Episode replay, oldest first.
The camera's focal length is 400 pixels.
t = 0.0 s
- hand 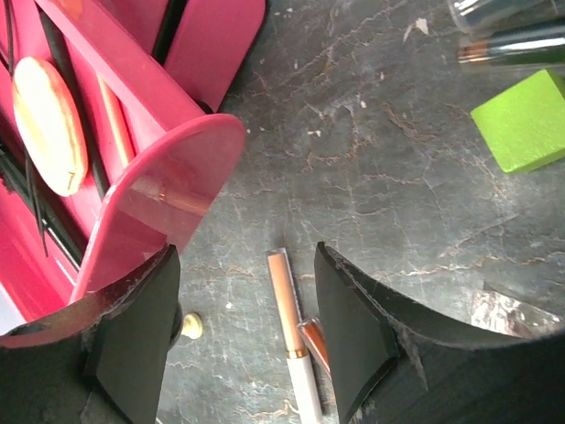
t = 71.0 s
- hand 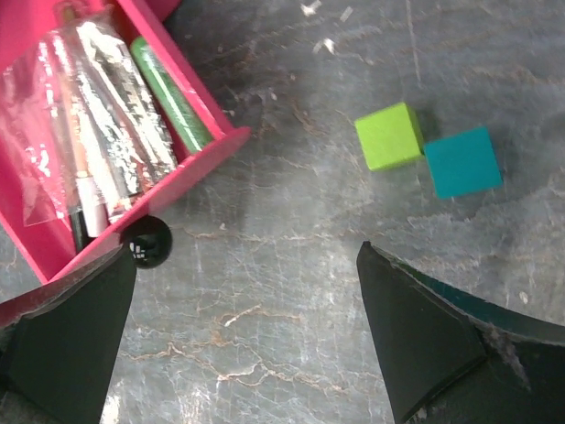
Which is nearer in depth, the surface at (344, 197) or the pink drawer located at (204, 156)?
The pink drawer located at (204, 156)
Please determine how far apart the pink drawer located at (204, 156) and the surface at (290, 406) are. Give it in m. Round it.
0.17 metres
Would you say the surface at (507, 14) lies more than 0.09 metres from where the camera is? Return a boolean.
True
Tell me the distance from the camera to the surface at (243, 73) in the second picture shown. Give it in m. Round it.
0.25 metres
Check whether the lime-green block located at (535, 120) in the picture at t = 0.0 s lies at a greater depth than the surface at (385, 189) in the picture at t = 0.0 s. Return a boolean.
False
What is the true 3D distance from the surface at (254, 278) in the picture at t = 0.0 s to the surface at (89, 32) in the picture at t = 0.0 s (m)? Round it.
0.19 metres
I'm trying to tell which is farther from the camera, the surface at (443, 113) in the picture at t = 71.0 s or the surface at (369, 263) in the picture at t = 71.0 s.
The surface at (443, 113) in the picture at t = 71.0 s
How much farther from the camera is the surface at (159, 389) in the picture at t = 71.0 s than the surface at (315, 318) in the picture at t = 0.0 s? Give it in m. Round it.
0.07 metres
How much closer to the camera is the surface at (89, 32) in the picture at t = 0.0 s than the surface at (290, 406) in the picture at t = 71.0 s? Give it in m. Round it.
0.12 metres
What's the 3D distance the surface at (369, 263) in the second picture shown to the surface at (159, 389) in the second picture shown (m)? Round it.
0.24 metres
